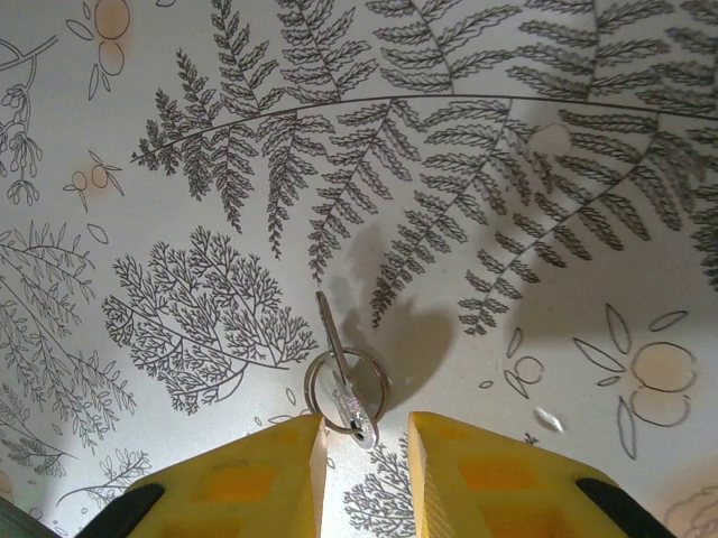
I'd like the distance from the camera to the surface at [401, 447]. [mm] A rough figure will do.
Answer: 109
Is it the key at [340, 377] or the surface at [66, 188] that's farther from the camera?
Answer: surface at [66, 188]
What is the distance between the camera and the surface at [85, 73] (mm)? A rough figure will do.
Answer: 124
For this image, determine the depth of the surface at [182, 315]. [mm] A rough figure will do.
Answer: 128
